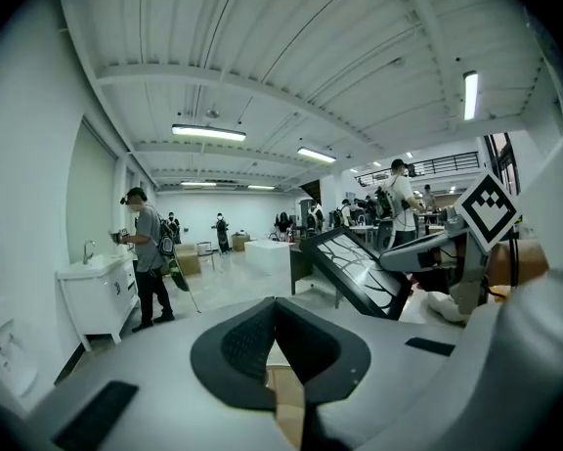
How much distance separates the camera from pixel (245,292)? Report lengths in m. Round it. 2.22 m
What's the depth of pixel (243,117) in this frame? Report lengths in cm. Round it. 212 cm
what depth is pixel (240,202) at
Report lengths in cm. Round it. 516 cm
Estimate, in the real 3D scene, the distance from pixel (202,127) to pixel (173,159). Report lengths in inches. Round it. 78 in
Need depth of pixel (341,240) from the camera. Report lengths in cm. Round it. 23 cm
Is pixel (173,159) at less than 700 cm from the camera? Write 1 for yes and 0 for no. 1
